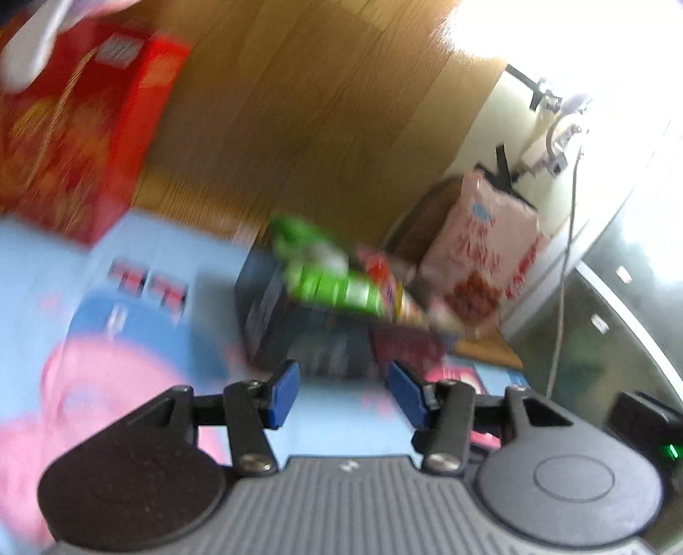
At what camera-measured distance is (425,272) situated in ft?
1.49

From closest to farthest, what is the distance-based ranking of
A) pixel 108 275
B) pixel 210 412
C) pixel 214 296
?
pixel 210 412 → pixel 108 275 → pixel 214 296

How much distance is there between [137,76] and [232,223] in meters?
0.23

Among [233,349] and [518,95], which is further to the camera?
[518,95]

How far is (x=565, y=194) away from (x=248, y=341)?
0.67 meters

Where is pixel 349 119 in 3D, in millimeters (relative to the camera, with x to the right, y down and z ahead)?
(0, -200, 327)

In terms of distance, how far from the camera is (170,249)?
282 millimetres

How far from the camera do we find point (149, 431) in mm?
63

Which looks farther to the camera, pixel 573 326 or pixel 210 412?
pixel 573 326

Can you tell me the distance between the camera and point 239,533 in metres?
0.04

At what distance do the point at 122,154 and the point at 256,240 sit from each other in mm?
149

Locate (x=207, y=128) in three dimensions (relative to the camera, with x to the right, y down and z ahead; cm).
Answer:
(-15.6, -18.2, 29.1)

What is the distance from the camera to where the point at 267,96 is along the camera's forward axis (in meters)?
0.29

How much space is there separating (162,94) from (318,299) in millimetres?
238

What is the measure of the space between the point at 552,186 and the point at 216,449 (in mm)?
673

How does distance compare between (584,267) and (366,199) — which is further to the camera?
(584,267)

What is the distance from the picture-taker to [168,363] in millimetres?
190

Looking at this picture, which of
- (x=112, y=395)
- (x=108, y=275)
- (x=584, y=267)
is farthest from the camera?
(x=584, y=267)

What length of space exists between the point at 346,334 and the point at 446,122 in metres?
0.30

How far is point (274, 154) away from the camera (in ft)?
1.11

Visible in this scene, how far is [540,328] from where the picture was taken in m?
0.62

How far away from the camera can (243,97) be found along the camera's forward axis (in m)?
0.28

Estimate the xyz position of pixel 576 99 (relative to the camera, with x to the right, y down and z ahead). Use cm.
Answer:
(31.1, -26.6, 28.8)
